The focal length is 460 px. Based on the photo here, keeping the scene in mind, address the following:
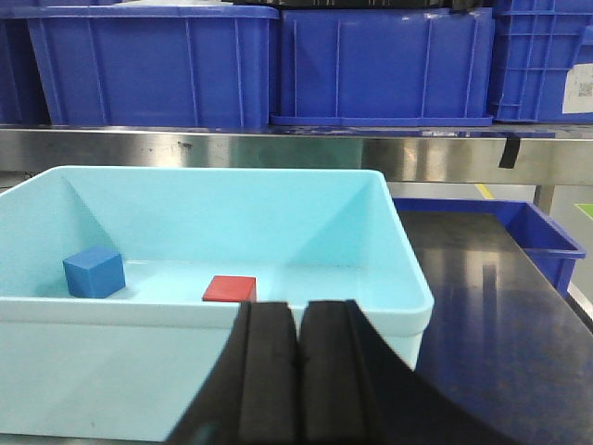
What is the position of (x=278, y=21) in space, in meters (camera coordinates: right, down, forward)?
(-0.029, -0.274, 0.683)

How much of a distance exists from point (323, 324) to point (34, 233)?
1.234 ft

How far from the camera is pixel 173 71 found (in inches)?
25.26

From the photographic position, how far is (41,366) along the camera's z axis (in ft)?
0.827

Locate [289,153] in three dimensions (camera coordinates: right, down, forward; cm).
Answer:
(-1.1, -6.9, 59.6)

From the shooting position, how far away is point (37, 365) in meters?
0.252

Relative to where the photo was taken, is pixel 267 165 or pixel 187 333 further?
pixel 267 165

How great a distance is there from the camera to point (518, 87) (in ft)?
2.251

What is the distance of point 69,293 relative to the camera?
399mm

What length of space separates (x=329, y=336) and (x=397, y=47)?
2.180ft

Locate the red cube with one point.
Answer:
(230, 287)

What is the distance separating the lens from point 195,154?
0.595 meters

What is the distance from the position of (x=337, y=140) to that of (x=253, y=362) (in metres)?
0.512

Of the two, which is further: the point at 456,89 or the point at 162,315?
the point at 456,89

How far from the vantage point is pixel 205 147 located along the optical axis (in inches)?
23.34

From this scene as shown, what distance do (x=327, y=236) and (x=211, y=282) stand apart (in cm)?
13.2

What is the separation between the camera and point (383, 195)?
36.4cm

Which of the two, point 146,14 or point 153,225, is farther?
point 146,14

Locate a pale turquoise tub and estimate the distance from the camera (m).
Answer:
(401, 243), 0.290 m
